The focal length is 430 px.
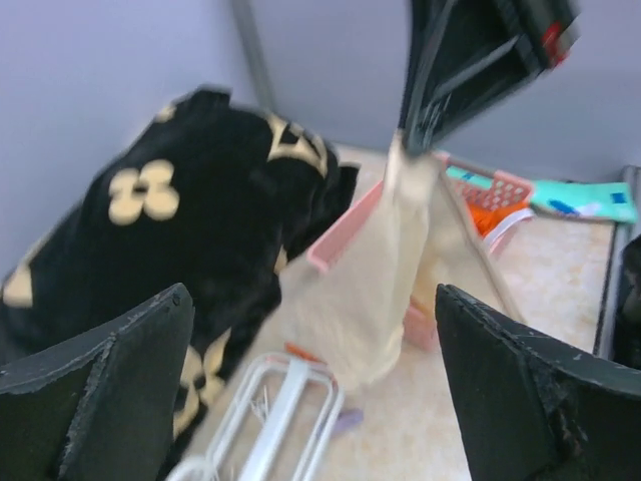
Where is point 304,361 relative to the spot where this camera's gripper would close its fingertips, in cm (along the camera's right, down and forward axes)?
(-1.7, 13.1, 38.9)

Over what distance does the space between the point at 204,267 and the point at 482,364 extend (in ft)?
1.505

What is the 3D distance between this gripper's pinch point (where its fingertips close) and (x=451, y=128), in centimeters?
14.6

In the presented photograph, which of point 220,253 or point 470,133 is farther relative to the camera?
point 470,133

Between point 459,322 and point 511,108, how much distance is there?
29.30 inches

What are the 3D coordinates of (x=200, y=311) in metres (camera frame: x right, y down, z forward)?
(-0.144, 0.085, 0.518)

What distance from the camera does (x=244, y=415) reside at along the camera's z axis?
552 millimetres

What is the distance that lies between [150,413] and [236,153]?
0.545 meters

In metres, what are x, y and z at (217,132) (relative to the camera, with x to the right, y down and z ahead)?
(-0.153, -0.160, 0.641)

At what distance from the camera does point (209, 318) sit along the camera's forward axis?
1.732 ft

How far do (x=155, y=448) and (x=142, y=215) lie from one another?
0.460m

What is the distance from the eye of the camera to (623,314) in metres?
0.547

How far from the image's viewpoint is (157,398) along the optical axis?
116 millimetres

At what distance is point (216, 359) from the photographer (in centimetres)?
56.0

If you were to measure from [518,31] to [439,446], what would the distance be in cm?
44.0

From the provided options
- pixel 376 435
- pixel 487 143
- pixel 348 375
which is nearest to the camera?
pixel 348 375

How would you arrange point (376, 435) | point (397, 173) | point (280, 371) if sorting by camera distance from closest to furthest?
point (397, 173) < point (376, 435) < point (280, 371)

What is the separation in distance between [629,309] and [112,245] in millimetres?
631

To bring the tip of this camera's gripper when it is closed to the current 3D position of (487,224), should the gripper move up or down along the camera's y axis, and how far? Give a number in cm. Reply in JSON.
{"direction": "up", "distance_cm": 4.2}

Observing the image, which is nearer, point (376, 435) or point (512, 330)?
point (512, 330)

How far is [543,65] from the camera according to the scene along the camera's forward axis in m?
0.226

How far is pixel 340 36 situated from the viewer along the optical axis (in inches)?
32.16

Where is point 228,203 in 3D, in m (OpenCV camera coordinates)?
(-0.124, -0.049, 0.583)

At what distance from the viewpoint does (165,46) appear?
2.475 ft

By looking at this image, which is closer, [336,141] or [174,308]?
[174,308]

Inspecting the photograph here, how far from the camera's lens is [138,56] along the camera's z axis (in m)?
0.713

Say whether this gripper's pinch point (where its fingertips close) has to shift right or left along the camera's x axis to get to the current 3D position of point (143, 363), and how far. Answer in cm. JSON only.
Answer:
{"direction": "left", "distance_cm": 4.1}
